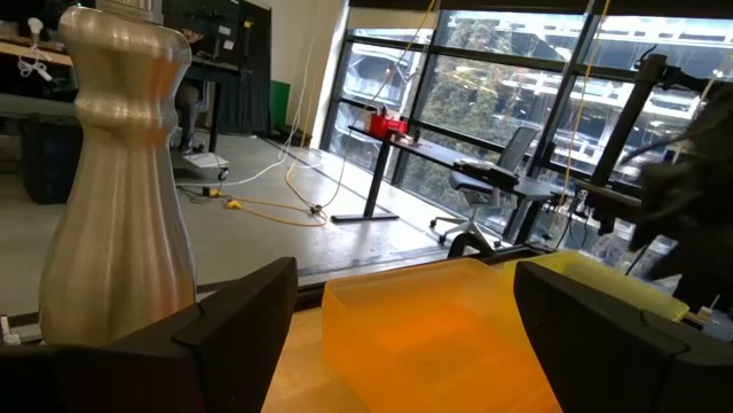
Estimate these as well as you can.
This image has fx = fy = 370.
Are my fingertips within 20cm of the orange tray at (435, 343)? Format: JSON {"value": false}
